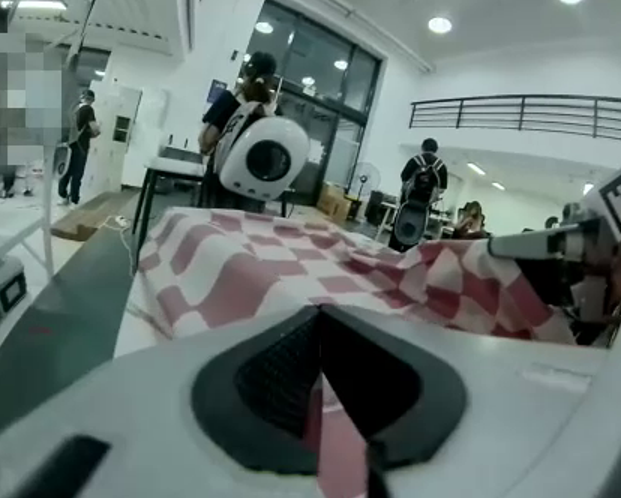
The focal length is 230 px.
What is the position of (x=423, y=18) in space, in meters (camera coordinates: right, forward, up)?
(2.843, 3.338, 5.395)

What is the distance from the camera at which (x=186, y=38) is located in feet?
7.61

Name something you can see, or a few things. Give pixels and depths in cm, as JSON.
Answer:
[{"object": "round white machine", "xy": [269, 155], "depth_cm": 81.0}]

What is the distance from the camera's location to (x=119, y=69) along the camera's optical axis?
2422 millimetres

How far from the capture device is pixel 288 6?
3225 mm

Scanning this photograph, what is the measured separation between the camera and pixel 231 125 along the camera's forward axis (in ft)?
3.07

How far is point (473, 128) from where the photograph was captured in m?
4.06

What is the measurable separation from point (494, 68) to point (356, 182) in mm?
4620

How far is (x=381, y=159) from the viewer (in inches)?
225.39

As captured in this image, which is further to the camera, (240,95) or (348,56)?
(348,56)

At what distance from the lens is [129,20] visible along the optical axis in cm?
178.8

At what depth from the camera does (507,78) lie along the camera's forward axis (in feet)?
10.39

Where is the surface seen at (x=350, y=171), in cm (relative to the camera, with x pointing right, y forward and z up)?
(109.4, 582.5, 207.3)

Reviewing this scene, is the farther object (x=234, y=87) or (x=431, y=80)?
(x=431, y=80)

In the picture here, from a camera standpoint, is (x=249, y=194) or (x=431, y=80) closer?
(x=249, y=194)

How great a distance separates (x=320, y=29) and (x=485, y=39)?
4.23 metres

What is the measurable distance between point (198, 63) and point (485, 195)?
9031mm

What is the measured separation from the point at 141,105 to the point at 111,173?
124.3 centimetres
